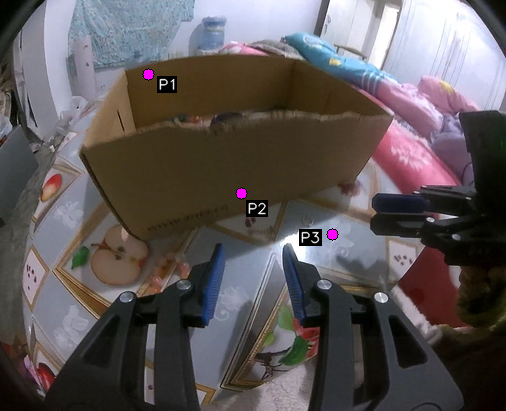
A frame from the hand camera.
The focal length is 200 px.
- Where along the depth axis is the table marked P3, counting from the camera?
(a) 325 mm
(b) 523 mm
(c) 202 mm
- (c) 202 mm
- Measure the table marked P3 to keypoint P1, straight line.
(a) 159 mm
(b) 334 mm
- (b) 334 mm
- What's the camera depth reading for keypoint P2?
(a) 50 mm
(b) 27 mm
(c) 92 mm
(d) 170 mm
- (d) 170 mm
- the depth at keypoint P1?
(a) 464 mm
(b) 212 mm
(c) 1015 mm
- (b) 212 mm
